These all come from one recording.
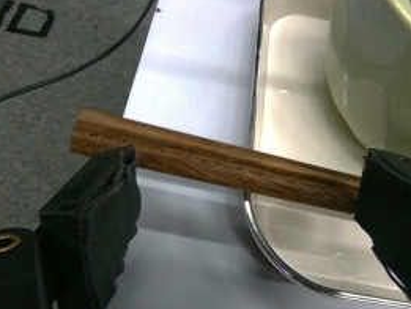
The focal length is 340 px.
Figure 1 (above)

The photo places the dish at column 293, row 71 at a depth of 16 cm.
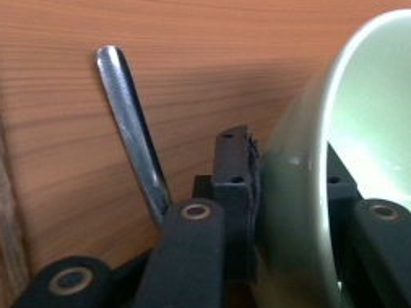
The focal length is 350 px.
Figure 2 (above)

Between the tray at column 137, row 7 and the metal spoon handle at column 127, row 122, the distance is 5 cm.
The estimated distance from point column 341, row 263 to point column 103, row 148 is 8 cm.
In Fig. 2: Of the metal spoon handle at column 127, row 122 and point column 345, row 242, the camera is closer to point column 345, row 242.
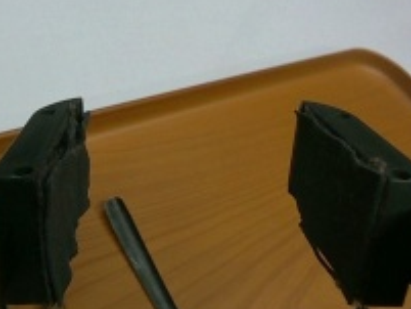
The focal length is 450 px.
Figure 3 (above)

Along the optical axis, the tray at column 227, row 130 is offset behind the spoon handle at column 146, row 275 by 7 cm.
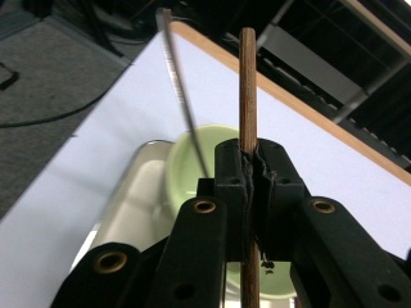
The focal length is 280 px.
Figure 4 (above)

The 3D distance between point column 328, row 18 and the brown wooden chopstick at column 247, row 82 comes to 181 cm.
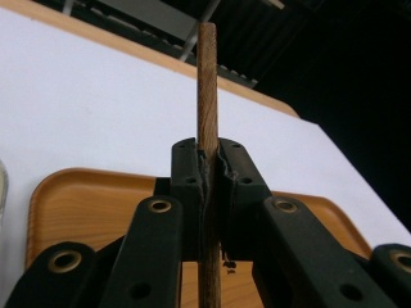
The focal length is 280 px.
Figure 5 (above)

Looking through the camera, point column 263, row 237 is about 7 cm away.
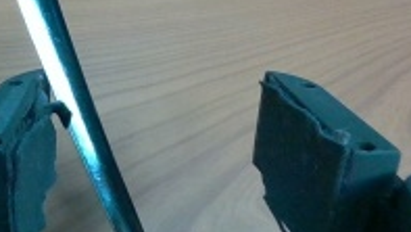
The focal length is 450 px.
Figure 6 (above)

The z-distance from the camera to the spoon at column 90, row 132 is 8 cm.
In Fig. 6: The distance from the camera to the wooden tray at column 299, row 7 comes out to 22 cm.
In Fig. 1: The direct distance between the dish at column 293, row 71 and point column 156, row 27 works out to 7 cm.
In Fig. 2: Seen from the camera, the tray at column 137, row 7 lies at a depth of 14 cm.
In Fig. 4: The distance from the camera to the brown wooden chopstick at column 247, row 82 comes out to 11 cm.
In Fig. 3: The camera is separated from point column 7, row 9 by 24 cm.
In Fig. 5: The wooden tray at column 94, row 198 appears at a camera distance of 19 cm.
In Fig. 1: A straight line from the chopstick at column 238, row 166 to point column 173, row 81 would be 7 cm long.
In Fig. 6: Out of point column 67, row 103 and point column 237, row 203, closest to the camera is point column 67, row 103.
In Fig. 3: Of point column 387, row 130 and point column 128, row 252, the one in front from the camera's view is point column 128, row 252.
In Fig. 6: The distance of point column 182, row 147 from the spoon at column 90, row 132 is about 7 cm.
